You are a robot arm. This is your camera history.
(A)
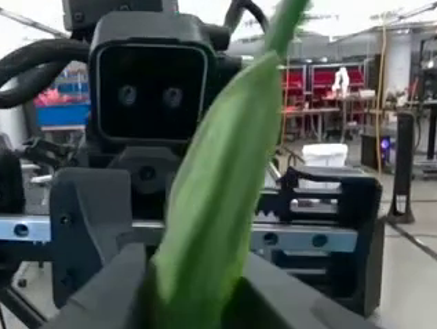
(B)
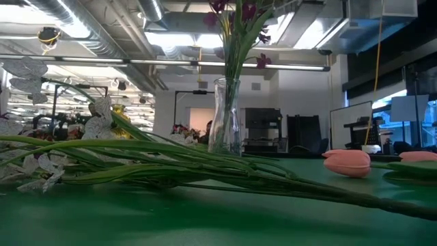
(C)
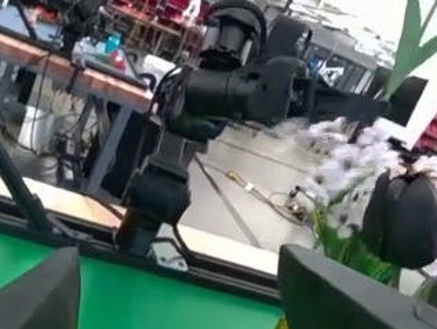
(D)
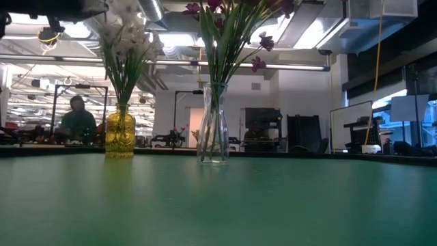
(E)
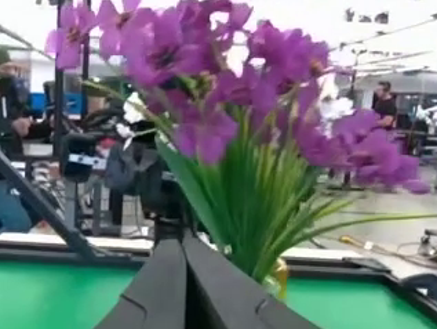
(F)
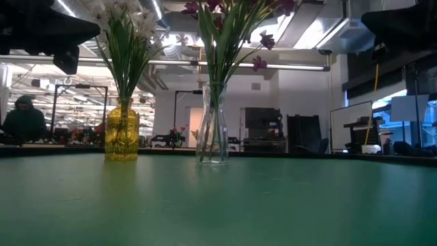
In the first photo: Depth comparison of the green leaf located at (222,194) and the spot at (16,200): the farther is the spot at (16,200).
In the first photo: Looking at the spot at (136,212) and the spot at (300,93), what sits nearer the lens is the spot at (136,212).
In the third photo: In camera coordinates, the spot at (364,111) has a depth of 48.2 centimetres.
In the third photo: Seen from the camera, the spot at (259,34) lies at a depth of 53.1 centimetres.
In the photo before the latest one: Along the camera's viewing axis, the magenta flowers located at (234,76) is 25.0 centimetres out.
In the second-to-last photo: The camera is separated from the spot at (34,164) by 204.4 centimetres.
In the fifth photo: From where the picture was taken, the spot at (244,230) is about 30.8 centimetres away.
